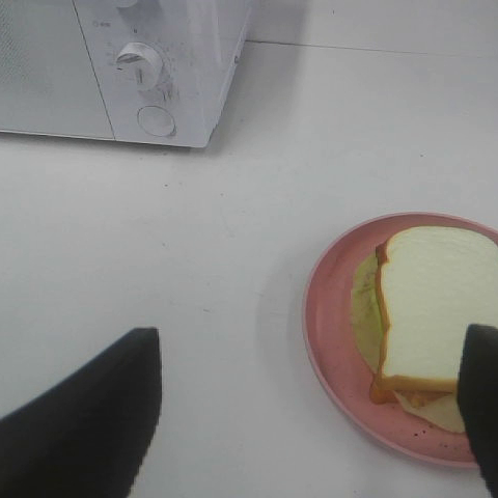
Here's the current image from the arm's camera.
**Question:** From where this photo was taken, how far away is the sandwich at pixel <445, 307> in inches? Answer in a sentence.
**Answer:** The distance between the camera and the sandwich at pixel <445, 307> comes out to 14.1 in.

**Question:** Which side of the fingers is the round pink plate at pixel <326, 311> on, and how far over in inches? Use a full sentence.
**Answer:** Relative to the jaws, the side-to-side position of the round pink plate at pixel <326, 311> is 0.7 in to the right.

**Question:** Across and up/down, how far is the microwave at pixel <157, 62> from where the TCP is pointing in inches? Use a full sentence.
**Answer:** The planar move that aligns the end effector with the microwave at pixel <157, 62> is 4.9 in to the left and 1.8 in up.

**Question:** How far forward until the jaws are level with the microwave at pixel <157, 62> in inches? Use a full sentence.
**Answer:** Along where the gripper points, the separation between its tips and the microwave at pixel <157, 62> is 14.5 in.

